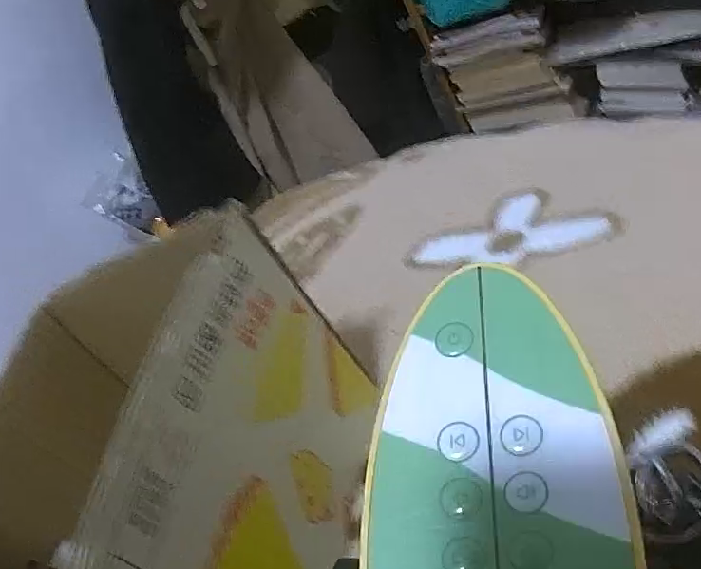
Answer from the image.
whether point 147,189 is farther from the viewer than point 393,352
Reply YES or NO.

YES

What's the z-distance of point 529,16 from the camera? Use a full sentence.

The range from the camera to point 529,16 is 33.1 inches.

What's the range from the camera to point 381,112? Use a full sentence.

From where the picture was taken, point 381,112 is about 41.8 inches away.

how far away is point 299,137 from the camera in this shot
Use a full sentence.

The z-distance from the camera to point 299,137 is 41.0 inches.

